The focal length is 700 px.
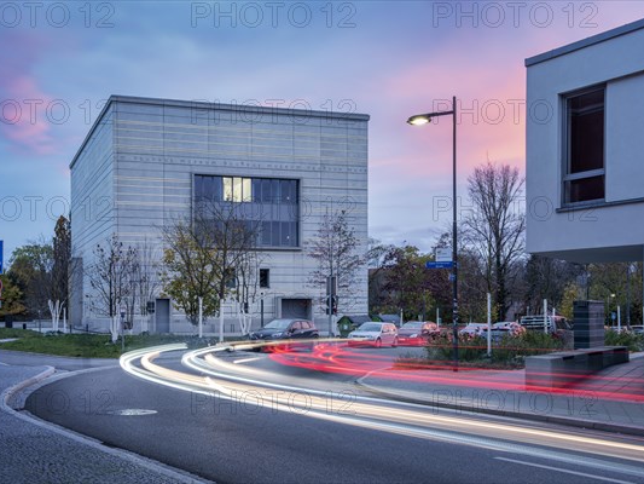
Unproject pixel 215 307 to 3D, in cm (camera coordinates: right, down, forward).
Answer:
(-741, 459, 4840)

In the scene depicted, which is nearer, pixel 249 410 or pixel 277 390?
pixel 249 410

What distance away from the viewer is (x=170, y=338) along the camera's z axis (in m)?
41.6

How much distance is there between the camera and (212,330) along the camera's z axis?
197ft

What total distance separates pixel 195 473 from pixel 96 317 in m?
62.1

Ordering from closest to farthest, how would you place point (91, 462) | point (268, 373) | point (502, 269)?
point (91, 462)
point (268, 373)
point (502, 269)

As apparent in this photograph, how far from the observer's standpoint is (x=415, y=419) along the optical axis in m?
12.4

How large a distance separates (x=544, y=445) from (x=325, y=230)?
53.0m

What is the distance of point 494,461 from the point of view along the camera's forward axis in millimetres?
8878

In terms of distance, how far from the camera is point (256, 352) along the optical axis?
32.3 meters

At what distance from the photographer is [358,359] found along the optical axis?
89.7ft

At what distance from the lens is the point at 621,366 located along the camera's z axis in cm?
2142

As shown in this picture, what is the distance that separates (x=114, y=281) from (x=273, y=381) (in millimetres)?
32539

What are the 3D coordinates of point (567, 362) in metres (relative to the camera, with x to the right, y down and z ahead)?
(6.00, 2.94, 17.16)

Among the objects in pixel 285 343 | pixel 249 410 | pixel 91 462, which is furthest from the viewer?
pixel 285 343

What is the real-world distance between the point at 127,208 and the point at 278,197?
13669mm

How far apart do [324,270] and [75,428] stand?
5128 centimetres

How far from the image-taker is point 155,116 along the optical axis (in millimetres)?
60836

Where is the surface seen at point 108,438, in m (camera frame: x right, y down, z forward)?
(-3.16, 2.90, 10.23)

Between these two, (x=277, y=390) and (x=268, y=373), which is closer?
(x=277, y=390)

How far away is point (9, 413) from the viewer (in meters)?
11.9

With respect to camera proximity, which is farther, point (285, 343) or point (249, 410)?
point (285, 343)

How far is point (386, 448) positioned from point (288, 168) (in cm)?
5597
